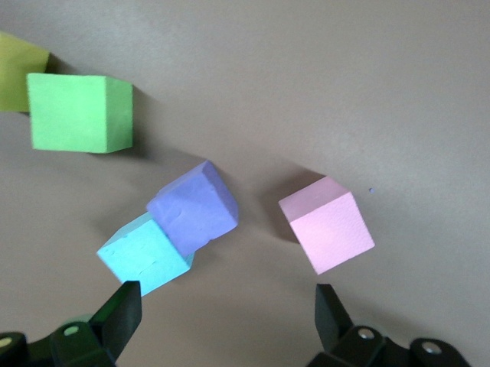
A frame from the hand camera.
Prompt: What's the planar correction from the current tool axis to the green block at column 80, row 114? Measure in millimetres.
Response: left 122 mm, up 113 mm

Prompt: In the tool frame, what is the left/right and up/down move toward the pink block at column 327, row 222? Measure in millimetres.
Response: right 80 mm, up 22 mm

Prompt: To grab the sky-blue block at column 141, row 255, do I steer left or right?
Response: left

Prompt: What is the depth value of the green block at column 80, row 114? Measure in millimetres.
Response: approximately 233 mm

